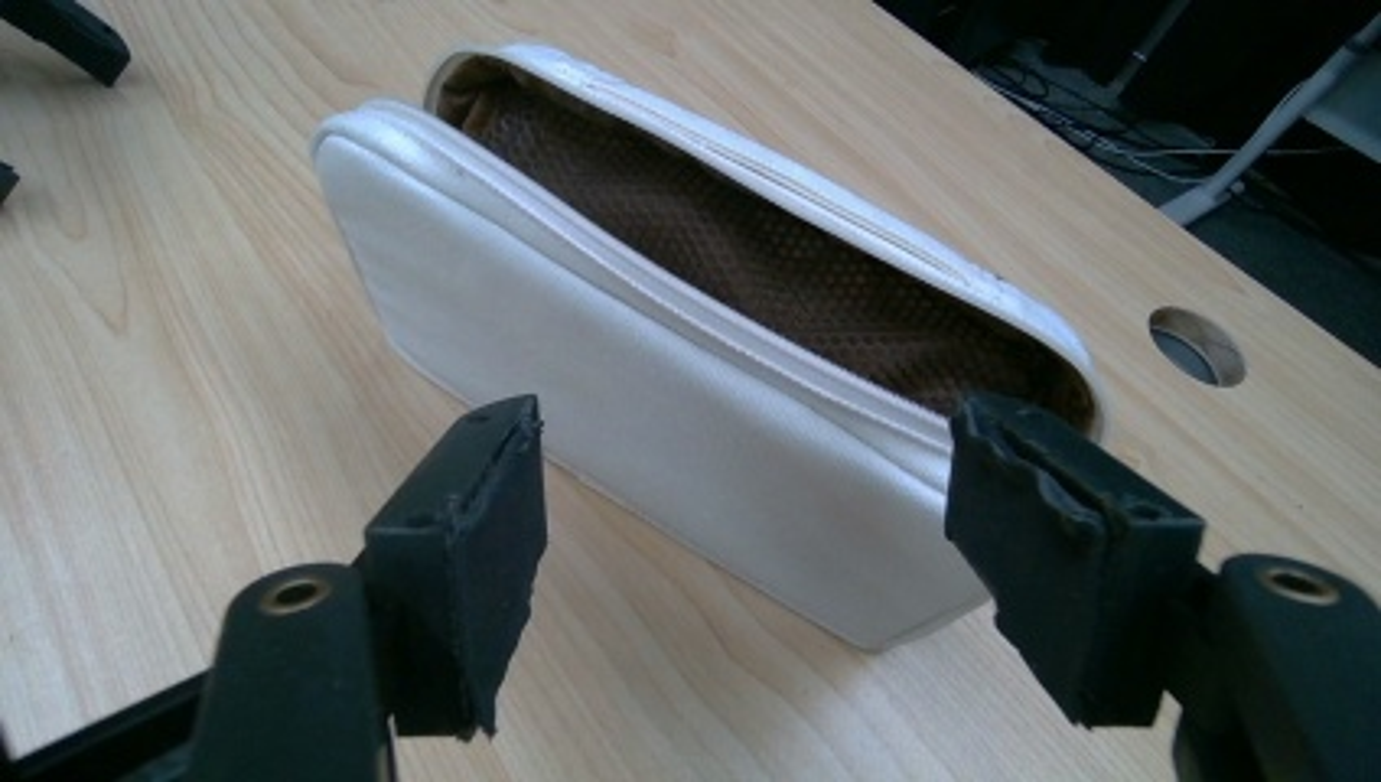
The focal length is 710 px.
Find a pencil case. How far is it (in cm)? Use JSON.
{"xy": [617, 265], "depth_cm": 15.0}
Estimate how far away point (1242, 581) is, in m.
0.061
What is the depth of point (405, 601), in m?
0.065
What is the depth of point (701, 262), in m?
0.207
